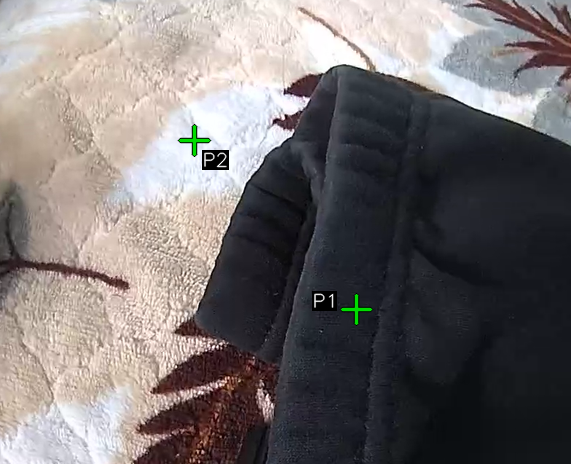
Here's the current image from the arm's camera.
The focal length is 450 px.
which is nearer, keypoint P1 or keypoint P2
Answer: keypoint P1
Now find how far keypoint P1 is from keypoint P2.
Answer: about 0.079 metres
